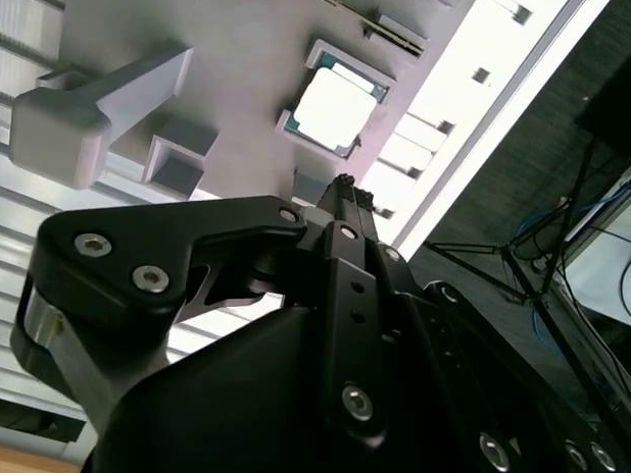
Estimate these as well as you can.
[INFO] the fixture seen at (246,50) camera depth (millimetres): 253
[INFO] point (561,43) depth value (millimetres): 253
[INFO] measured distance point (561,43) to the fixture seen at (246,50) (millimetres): 199
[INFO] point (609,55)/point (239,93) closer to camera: point (239,93)
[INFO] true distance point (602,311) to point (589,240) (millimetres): 328
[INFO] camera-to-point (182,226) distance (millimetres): 90
